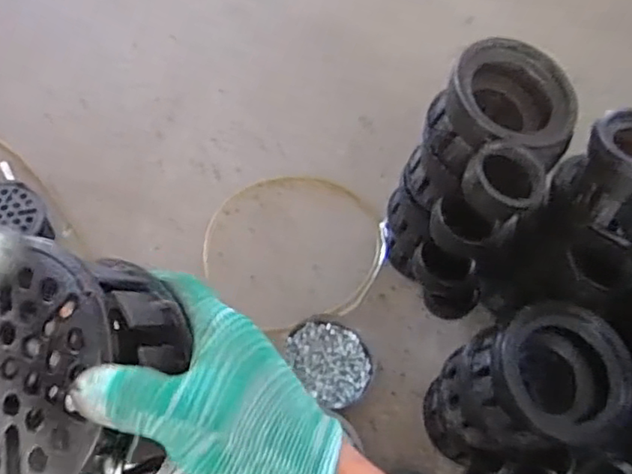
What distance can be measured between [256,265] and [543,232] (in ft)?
1.341

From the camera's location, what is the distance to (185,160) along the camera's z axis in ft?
3.200

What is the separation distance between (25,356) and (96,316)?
51 millimetres

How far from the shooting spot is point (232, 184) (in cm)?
100.6

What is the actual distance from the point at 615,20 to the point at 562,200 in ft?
2.254

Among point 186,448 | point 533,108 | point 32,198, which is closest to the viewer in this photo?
point 186,448

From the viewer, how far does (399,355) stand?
0.879 metres

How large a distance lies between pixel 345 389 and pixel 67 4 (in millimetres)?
921

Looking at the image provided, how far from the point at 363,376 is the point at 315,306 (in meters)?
0.131

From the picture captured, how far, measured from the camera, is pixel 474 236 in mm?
663

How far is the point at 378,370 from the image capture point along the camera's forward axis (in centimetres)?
85.4

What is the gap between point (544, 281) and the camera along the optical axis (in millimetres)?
744

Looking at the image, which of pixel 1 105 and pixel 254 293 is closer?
pixel 254 293

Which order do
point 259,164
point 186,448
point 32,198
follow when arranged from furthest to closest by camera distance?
point 259,164 > point 32,198 > point 186,448

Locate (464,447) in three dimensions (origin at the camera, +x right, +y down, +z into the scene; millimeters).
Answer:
(192, 277, 792)

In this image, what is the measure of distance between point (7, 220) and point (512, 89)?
706 millimetres

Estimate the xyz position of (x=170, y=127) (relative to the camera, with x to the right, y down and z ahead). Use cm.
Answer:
(-25.5, -19.1, 100.8)

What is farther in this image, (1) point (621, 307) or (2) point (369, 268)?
(2) point (369, 268)

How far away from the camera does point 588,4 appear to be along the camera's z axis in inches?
48.60

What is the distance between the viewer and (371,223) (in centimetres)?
93.5

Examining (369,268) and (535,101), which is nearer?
(535,101)

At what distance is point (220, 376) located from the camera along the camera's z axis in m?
0.270

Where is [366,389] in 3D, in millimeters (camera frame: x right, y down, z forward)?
(69, 212, 825)
